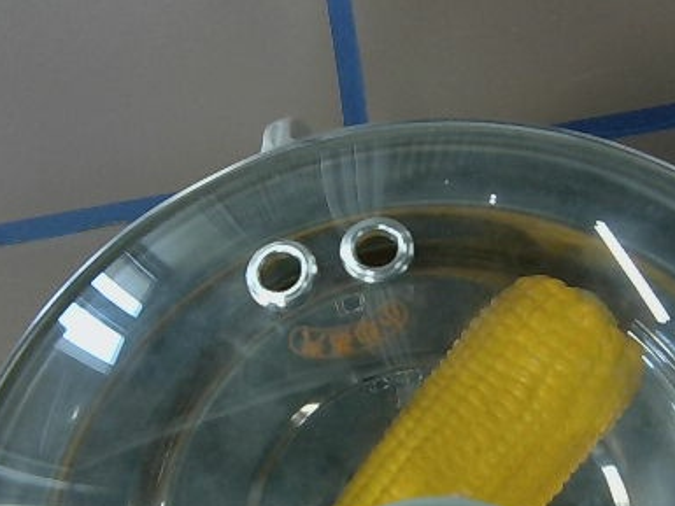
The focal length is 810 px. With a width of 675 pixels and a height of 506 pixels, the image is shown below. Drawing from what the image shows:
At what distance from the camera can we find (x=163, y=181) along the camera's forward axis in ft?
1.110

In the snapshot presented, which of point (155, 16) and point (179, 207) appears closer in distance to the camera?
point (179, 207)

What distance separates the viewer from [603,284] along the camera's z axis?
218 millimetres

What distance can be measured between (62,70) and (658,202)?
0.258 metres

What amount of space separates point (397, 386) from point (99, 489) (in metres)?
0.102

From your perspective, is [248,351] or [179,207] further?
[248,351]

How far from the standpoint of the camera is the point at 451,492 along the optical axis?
0.219 metres

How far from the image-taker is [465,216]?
0.694 ft

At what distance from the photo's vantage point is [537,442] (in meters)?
0.219

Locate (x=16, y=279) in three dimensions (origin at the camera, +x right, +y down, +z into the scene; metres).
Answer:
(-0.132, 0.011, 0.341)

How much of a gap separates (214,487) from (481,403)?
0.303ft

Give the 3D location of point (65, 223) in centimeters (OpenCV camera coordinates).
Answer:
(-11.2, -1.2, 34.1)

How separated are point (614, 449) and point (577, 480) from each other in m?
0.017

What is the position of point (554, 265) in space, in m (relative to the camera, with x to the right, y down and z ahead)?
(0.061, 0.003, 0.223)

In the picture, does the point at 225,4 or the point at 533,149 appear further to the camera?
the point at 225,4

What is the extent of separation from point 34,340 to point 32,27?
19.7cm

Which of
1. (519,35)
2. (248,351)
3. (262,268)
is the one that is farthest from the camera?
(519,35)

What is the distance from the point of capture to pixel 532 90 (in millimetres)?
324

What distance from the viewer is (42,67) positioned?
1.153ft

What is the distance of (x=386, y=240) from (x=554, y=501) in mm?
113

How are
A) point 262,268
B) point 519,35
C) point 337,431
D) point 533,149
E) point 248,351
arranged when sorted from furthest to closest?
1. point 519,35
2. point 337,431
3. point 248,351
4. point 262,268
5. point 533,149

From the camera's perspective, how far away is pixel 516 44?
0.327 meters

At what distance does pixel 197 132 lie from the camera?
339 millimetres
